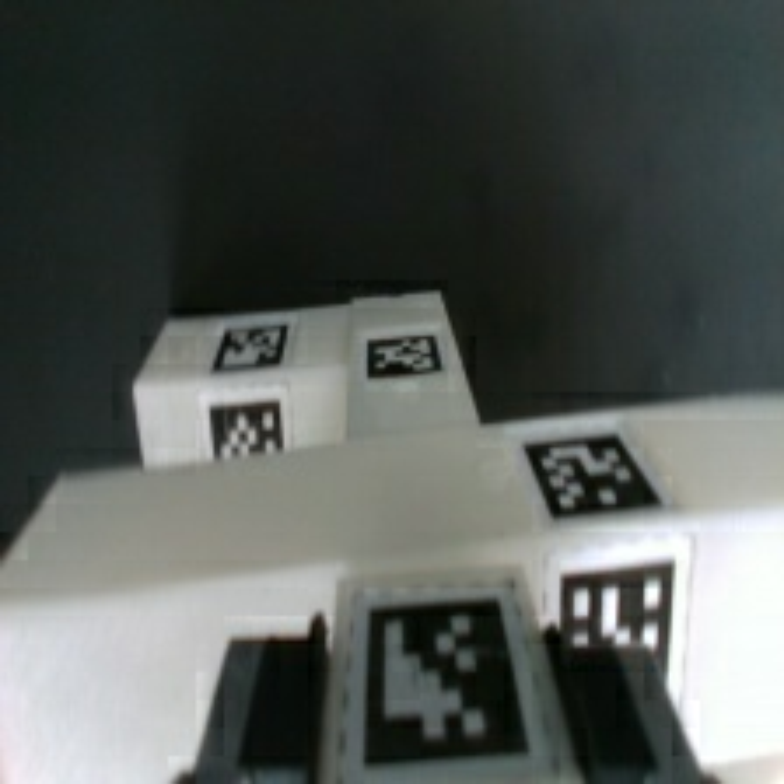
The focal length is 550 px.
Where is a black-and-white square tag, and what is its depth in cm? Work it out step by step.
Location: (589, 474)
Edges: (540, 481), (641, 469)
Size in the image = √((641 − 540)² + (481 − 469)²) = 102 px
Actual size ≈ 2.0 cm
Depth = focal length × actual size ÷ size in the image = 550 × 2.0 ÷ 102 = 10.8 cm
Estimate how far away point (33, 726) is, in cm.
9.6
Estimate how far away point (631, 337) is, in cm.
19.4
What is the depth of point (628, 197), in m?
0.185
